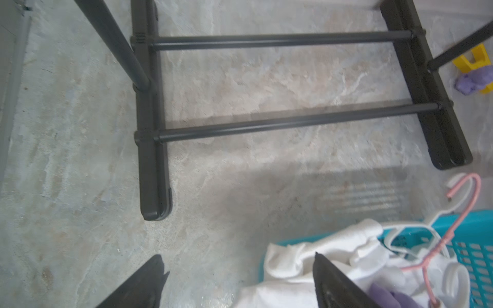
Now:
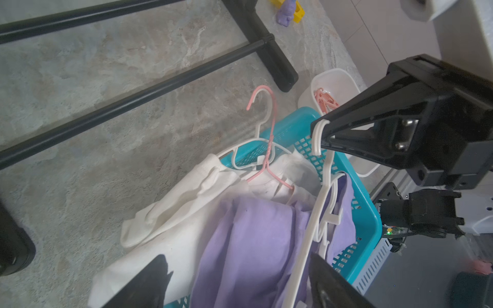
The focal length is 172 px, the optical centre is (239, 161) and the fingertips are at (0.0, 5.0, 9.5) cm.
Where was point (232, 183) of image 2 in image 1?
[386, 265]
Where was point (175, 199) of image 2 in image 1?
[325, 251]
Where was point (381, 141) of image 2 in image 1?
out of view
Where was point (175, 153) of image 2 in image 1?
[297, 184]
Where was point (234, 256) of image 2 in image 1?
out of view
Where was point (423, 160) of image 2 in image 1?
out of view
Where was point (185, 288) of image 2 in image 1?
out of view
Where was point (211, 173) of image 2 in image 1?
[370, 243]
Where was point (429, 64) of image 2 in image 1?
out of view
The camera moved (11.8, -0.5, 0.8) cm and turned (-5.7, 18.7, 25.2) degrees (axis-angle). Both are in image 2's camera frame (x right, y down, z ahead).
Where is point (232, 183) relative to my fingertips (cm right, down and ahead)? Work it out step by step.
Same point in image 1: (386, 265)
Lens distortion: small
Corrected for the turn = (386, 265) rotated by (5.7, -18.7, -25.2) degrees = (325, 181)
Shift in x = 325 - 232 = 93 px
Pixels from centre = 325 - 239 = 86 px
Depth = (focal length × move right - pixels from centre × move ahead) / shift = (172 × 11.8 - 86 × 0.8) / 93 = (2029.6 - 68.8) / 93 = 1960.8 / 93 = 21.1 cm
Right of the camera ≈ -0.8 cm
Down from the camera ≈ 2.5 cm
From the fingertips = (right, down, depth) - fingertips = (-0.8, 2.5, 21.1) - (0.0, 5.0, 9.5) = (-0.8, -2.5, 11.6) cm
Between the fingers? no
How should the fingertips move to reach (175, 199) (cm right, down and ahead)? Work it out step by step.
Same point in image 1: (325, 251)
Lens distortion: small
Corrected for the turn = (325, 251) rotated by (5.7, -18.7, -25.2) degrees = (284, 195)
Shift in x = 284 - 175 = 109 px
Pixels from centre = 284 - 239 = 45 px
Depth = (focal length × move right - pixels from centre × move ahead) / shift = (172 × 11.8 - 45 × 0.8) / 109 = (2029.6 - 36) / 109 = 1993.6 / 109 = 18.3 cm
Right of the camera ≈ -6.8 cm
Down from the camera ≈ 3.8 cm
From the fingertips = (right, down, depth) - fingertips = (-6.8, 3.8, 18.3) - (0.0, 5.0, 9.5) = (-6.8, -1.2, 8.8) cm
Between the fingers? no
